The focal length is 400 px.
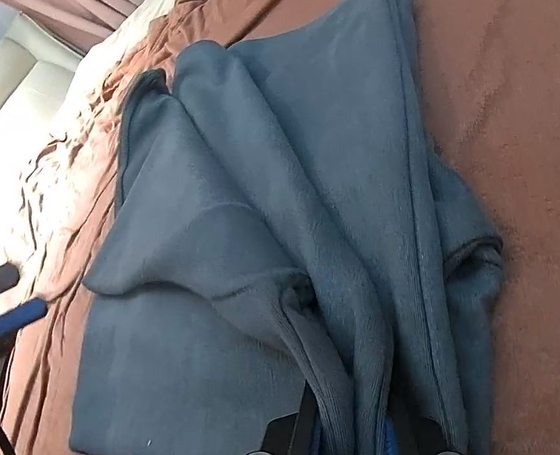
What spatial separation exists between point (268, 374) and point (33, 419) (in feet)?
1.521

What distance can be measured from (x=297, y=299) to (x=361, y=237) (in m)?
0.036

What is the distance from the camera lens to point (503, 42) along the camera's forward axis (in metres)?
0.199

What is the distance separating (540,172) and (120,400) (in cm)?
25.7

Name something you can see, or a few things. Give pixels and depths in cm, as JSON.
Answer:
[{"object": "garment", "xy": [291, 210], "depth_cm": 17.2}]

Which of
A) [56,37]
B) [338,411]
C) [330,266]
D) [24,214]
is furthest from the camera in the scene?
[56,37]

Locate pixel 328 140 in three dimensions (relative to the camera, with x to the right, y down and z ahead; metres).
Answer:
(0.023, -0.044, 0.207)

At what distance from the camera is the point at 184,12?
29.84 inches

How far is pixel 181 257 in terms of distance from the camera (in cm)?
20.0

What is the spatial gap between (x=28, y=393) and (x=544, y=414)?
2.082 feet

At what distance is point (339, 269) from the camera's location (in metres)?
0.140

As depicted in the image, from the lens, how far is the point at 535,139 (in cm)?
16.0

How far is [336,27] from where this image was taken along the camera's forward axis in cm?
27.9

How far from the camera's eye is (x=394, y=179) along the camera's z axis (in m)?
0.160

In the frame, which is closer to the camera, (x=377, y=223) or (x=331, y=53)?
(x=377, y=223)

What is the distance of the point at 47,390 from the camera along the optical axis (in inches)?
17.32

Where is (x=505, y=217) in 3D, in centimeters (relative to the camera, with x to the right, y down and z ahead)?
(9.1, -0.6, 15.5)

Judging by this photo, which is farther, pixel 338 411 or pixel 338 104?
pixel 338 104
